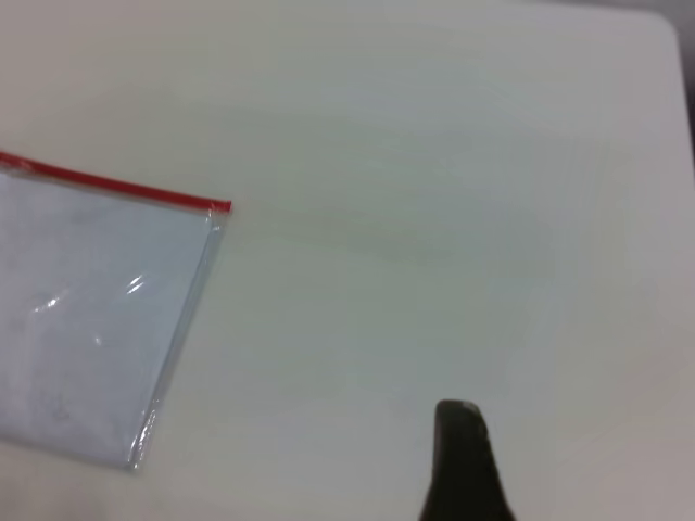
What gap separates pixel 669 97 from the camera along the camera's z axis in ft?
2.11

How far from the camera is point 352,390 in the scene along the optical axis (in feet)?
1.73

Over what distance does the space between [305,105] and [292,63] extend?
0.172 ft

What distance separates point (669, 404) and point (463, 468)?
0.50 m

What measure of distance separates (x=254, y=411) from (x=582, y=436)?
255 millimetres

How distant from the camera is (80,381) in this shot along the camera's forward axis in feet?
1.73

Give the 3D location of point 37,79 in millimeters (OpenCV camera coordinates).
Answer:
(-292, -180, 642)

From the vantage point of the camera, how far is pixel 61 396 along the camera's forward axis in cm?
52.1

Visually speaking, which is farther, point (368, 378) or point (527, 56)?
point (527, 56)

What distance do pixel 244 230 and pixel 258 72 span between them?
17.3 cm

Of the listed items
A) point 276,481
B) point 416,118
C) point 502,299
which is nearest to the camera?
point 276,481

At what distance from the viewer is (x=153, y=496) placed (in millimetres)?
495

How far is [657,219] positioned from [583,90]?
0.15 m

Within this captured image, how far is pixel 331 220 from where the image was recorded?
0.59 m

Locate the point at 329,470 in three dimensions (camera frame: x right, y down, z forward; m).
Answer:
(-0.009, 0.155, 0.503)

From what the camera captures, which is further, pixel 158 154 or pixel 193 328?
pixel 158 154

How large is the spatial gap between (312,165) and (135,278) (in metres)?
0.19

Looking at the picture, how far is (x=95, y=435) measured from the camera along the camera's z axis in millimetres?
510

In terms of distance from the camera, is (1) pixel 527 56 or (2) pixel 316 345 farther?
(1) pixel 527 56

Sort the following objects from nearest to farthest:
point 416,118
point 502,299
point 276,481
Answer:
point 276,481
point 502,299
point 416,118

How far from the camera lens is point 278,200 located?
593mm

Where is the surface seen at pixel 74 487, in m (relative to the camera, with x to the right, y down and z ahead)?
(-0.199, 0.166, 0.497)

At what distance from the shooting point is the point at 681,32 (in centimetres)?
74.4
